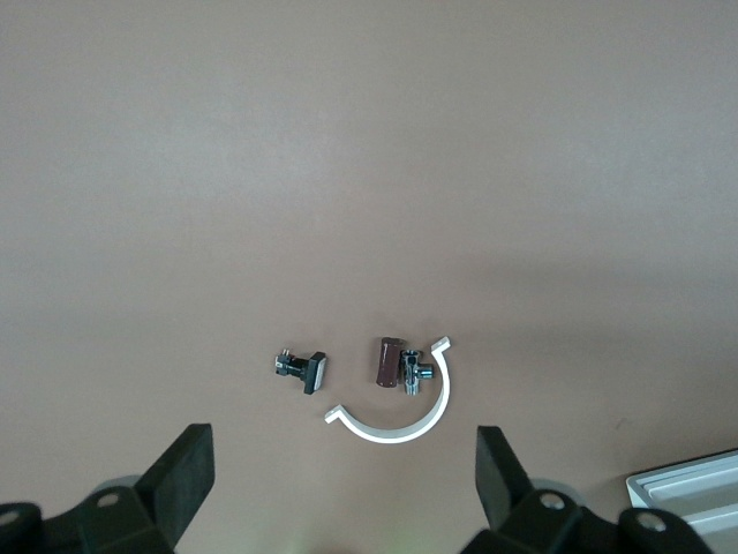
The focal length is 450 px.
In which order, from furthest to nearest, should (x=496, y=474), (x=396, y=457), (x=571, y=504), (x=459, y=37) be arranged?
(x=396, y=457)
(x=459, y=37)
(x=496, y=474)
(x=571, y=504)

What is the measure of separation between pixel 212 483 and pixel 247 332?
1.551ft

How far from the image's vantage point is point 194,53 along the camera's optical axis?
0.553 m

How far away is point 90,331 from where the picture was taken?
623 mm

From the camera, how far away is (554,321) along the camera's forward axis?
1.937 feet

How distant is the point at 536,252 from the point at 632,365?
0.670 ft

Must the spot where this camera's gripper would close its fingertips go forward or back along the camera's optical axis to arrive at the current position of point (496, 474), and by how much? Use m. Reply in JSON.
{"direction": "back", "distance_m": 0.038}

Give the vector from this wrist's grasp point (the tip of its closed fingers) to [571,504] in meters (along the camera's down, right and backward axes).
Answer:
(-0.011, 0.056, 0.061)

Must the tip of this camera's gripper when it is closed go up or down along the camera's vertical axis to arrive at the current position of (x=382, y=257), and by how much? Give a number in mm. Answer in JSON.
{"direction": "up", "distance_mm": 94}

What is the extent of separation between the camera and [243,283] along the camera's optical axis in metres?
0.601

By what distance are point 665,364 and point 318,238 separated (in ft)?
1.616

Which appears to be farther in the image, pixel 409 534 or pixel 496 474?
pixel 409 534

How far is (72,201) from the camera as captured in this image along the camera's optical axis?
592mm

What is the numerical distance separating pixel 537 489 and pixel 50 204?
2.276 feet

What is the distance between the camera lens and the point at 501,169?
22.08 inches

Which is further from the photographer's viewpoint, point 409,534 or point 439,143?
point 409,534

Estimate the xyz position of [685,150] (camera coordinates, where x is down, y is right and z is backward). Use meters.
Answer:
(-0.162, 0.387, -0.547)

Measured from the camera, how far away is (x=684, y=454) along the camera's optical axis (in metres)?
0.614

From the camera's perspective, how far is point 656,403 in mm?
604

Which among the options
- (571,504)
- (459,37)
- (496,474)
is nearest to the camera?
(571,504)

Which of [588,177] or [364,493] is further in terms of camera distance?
[364,493]

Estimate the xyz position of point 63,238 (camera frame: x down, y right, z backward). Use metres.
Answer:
(-0.059, -0.419, -0.602)

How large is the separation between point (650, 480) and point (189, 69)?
81.1 centimetres

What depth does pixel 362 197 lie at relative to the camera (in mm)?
575

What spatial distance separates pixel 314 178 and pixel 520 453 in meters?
0.470

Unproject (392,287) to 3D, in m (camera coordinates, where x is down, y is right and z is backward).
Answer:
(0.008, 0.026, -0.593)

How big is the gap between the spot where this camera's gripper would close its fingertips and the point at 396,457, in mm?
507
